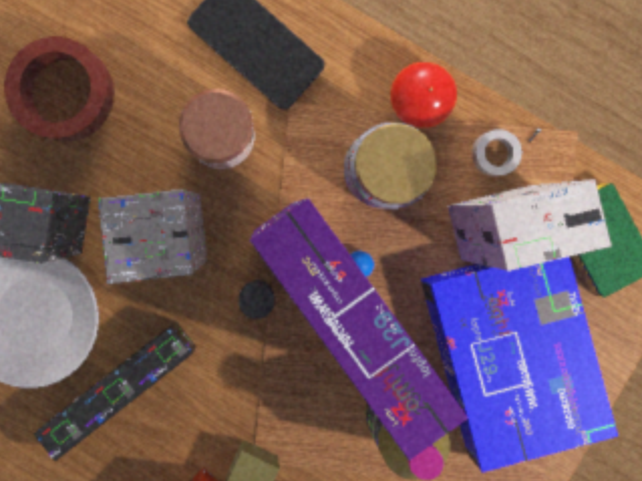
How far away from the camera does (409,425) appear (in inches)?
23.27

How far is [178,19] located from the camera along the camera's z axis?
0.872 m

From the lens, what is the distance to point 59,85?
0.865 meters

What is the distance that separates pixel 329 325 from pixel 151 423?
38.8 centimetres

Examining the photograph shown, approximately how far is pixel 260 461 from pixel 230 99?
382 millimetres

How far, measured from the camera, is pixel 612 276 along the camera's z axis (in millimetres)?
887

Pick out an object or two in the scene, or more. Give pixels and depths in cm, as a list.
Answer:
- can (216, 127): 77.1 cm

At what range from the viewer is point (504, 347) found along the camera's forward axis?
0.849m

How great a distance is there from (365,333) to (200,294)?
34.3 centimetres

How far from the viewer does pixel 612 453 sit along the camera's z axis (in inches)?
74.09

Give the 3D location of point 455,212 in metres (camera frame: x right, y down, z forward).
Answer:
(0.144, -0.031, 0.869)

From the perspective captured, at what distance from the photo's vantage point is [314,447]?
899 millimetres

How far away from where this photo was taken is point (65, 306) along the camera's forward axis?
0.871 meters

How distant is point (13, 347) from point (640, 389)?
4.876 ft

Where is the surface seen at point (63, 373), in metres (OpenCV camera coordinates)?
(-0.282, 0.145, 0.855)
